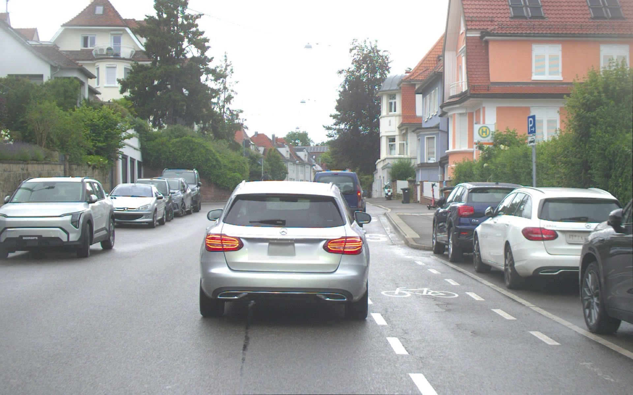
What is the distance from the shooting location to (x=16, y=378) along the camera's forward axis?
8.72 m

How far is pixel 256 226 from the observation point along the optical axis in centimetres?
1097

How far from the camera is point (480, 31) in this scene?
55.3m

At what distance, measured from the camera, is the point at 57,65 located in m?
62.8

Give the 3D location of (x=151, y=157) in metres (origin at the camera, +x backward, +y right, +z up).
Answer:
(-65.96, -9.49, 2.11)

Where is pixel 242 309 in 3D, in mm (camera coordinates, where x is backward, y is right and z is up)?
(-10727, -683, -1096)

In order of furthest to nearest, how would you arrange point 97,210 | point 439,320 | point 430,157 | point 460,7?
1. point 430,157
2. point 460,7
3. point 97,210
4. point 439,320

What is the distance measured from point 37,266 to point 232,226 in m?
9.42

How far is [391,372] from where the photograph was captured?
8.90 m

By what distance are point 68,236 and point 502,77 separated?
3661 centimetres

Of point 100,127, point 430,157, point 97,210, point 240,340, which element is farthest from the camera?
point 430,157

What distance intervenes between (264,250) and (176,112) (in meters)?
67.3

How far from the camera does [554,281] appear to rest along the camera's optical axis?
1514cm

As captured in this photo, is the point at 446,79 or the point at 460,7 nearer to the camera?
the point at 460,7

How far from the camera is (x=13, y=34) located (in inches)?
2472

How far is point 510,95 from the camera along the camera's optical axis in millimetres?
54341

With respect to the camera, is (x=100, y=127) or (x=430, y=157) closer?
(x=100, y=127)

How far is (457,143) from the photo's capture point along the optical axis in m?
69.7

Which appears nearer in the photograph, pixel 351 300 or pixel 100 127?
pixel 351 300

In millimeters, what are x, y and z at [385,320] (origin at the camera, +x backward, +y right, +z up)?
(-12202, 771, -1361)

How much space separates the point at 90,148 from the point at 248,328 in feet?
118

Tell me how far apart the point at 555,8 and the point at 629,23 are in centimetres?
371

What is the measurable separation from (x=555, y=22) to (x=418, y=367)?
49.0 metres
